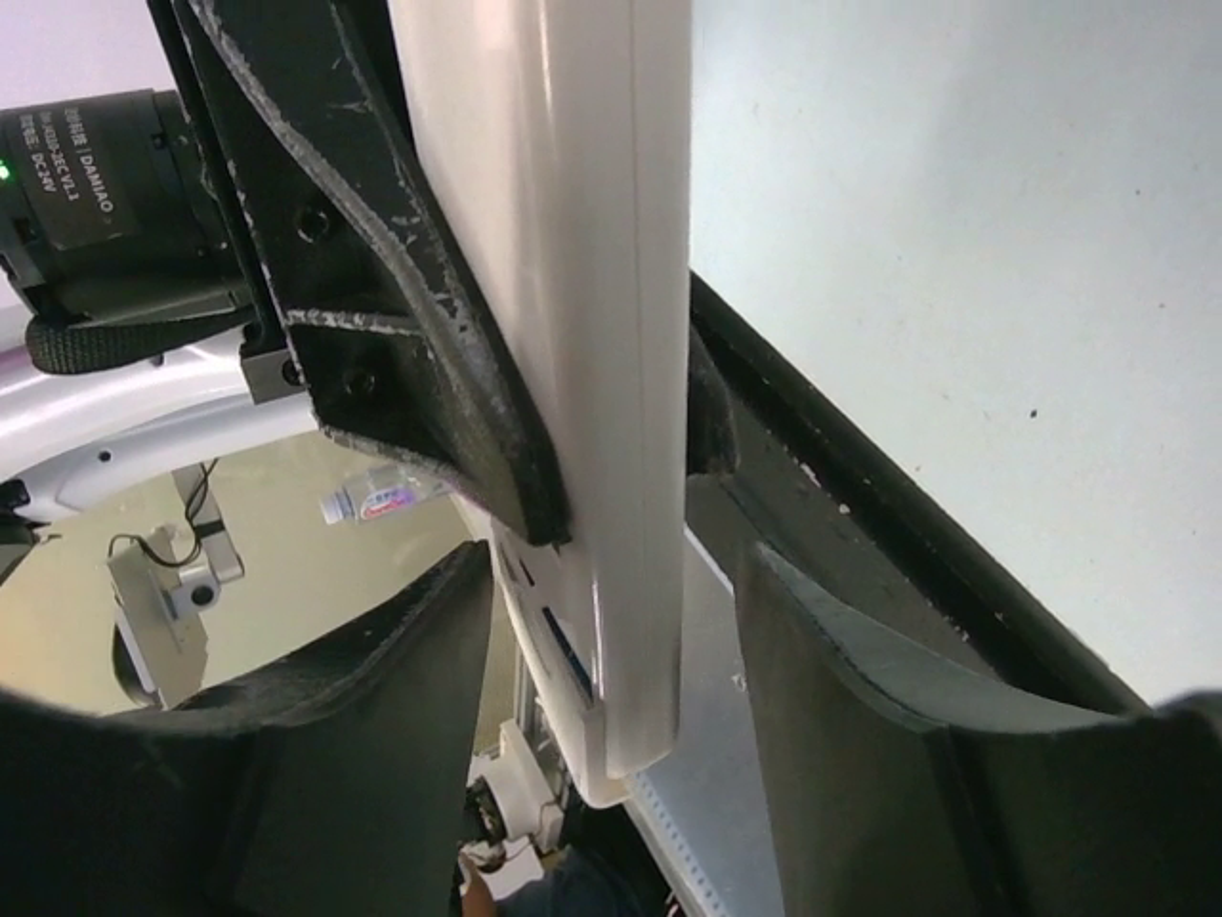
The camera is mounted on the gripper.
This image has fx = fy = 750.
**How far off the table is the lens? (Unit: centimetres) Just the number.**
24.4

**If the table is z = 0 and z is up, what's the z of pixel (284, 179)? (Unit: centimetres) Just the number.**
22.3

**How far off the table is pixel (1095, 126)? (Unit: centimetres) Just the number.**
0.0

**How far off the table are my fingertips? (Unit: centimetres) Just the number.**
18.6

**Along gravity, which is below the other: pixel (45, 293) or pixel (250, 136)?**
pixel (250, 136)

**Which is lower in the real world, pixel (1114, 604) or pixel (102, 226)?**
pixel (1114, 604)

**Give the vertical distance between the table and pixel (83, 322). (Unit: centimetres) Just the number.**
26.9

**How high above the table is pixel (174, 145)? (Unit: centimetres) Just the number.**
23.5

